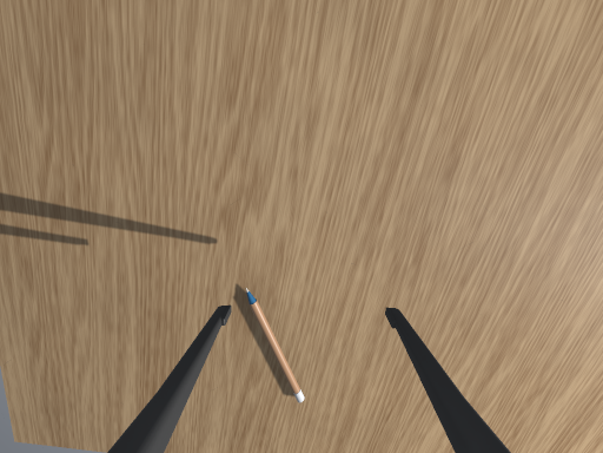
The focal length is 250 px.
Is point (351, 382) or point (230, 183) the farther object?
point (351, 382)

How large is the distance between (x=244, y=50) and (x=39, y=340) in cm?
30.8

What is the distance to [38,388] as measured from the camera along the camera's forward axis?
9.61 inches

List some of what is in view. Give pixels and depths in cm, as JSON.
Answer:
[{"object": "pen", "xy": [275, 347], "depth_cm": 22.4}]

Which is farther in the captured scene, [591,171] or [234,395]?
[234,395]

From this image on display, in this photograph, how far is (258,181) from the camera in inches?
7.44

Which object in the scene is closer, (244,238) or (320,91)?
(320,91)

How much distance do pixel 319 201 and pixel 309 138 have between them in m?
0.047

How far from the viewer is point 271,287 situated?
0.705ft

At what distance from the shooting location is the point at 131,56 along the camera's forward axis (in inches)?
6.48

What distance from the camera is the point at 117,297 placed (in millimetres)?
216

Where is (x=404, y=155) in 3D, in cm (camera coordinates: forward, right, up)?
(18.5, 7.7, 5.3)

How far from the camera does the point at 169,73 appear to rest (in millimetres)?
168

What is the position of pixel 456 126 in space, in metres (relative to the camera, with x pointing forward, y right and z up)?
(0.179, 0.112, 0.072)

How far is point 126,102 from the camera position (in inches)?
6.79

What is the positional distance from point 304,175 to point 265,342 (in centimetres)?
15.8

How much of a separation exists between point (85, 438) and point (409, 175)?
1.367 feet

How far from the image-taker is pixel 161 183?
189 millimetres
